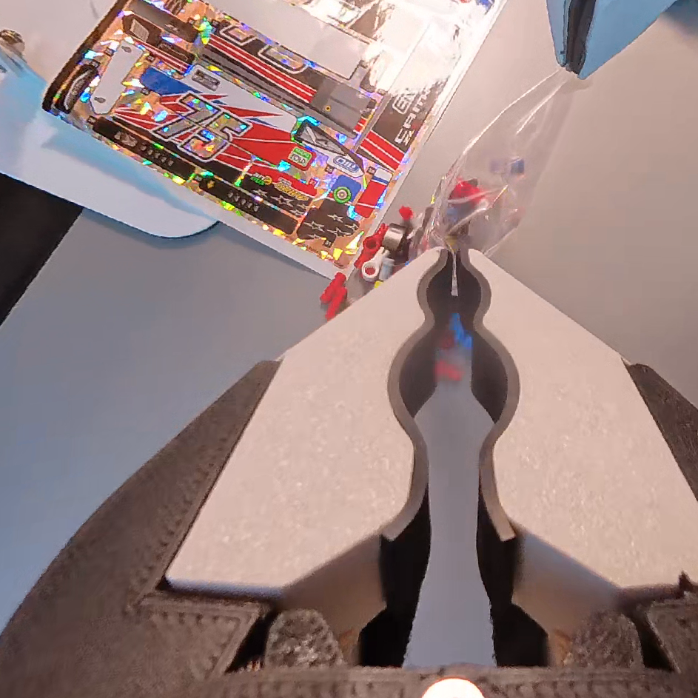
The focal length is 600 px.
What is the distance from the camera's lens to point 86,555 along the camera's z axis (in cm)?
7.5

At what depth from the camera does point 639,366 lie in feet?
0.293

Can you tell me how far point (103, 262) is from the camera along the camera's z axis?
0.298 metres

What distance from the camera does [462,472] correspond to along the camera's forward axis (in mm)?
253

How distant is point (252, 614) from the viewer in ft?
0.219

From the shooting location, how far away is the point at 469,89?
0.911 ft

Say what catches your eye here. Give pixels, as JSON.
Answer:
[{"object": "small clear plastic bag", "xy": [489, 166]}]
